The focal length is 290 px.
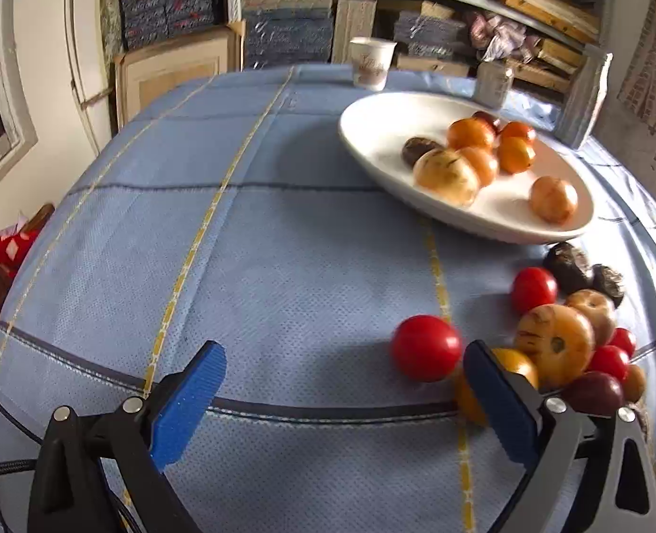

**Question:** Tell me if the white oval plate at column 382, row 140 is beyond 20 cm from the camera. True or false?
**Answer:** true

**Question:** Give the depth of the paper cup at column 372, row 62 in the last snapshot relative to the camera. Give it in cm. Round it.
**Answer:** 37 cm

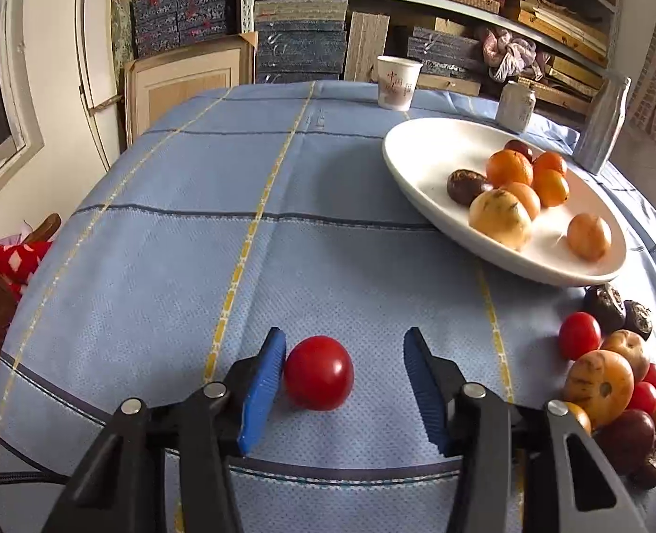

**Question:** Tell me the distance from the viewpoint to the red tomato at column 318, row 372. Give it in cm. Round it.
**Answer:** 11 cm

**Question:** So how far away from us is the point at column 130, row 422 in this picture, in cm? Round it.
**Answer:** 6 cm

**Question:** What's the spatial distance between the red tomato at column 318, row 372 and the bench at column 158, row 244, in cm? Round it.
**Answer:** 16 cm

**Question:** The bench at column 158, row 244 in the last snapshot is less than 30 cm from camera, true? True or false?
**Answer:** true

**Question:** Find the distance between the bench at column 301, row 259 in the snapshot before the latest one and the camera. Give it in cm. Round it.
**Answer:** 18 cm

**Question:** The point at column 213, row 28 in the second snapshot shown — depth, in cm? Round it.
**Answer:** 91 cm

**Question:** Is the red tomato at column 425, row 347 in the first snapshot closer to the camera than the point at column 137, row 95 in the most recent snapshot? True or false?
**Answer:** true

